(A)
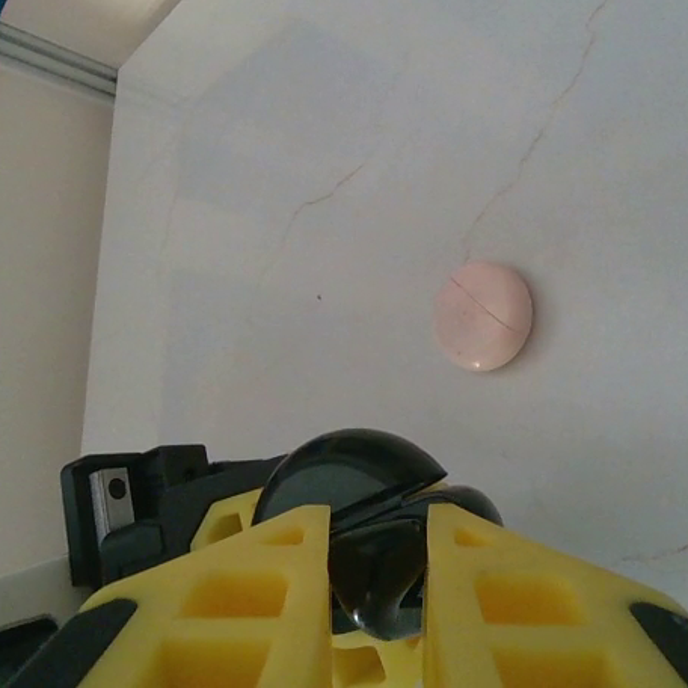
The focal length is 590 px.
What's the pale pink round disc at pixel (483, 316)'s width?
4.6 centimetres
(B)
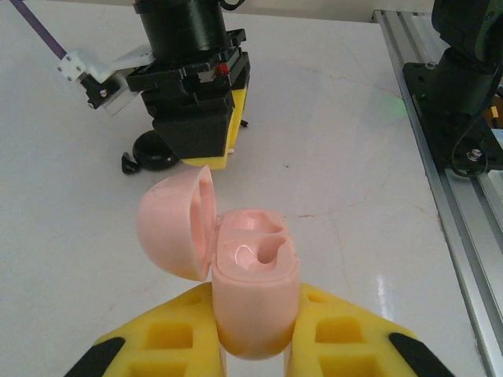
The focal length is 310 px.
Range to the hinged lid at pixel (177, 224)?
7.2 centimetres
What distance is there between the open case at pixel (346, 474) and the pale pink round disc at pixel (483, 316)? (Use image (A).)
15.4 centimetres
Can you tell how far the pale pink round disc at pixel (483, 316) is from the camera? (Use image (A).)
25.4 centimetres
